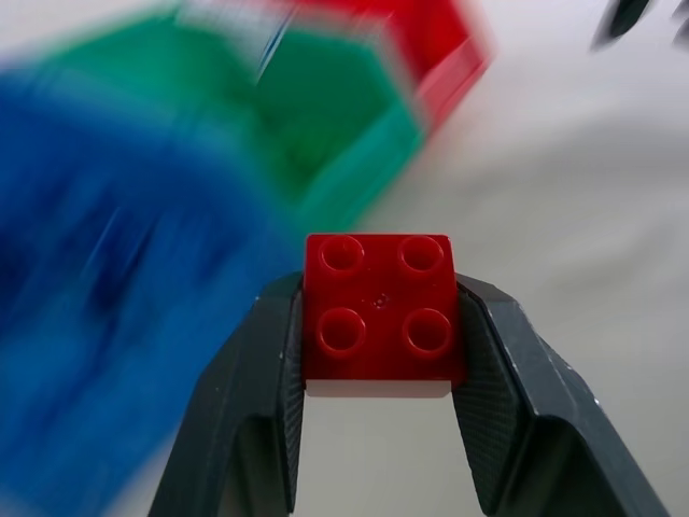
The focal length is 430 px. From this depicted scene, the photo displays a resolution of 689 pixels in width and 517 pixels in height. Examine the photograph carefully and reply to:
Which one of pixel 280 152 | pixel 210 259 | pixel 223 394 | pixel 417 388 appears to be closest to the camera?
pixel 223 394

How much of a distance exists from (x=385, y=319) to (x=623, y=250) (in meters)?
0.204

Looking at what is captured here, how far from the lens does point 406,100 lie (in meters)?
0.236

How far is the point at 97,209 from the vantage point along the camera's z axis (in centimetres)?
20.3

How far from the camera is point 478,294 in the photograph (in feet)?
0.273

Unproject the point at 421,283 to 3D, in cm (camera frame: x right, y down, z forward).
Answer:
(1.7, 0.5, 9.0)

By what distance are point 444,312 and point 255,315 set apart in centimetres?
3.8

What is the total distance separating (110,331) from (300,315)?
129 mm

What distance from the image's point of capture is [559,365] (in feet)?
0.213

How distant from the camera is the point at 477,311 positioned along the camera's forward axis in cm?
7.8

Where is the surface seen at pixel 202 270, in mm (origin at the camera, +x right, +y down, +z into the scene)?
(-58, 5, 175)

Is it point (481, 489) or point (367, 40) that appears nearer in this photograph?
point (481, 489)

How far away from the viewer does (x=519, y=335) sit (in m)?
0.070

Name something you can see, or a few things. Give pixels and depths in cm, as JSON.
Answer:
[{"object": "red block", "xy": [379, 308], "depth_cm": 8.9}]

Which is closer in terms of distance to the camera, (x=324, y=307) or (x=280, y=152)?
(x=324, y=307)

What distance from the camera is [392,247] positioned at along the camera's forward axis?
0.095 m

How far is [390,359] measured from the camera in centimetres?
8.4
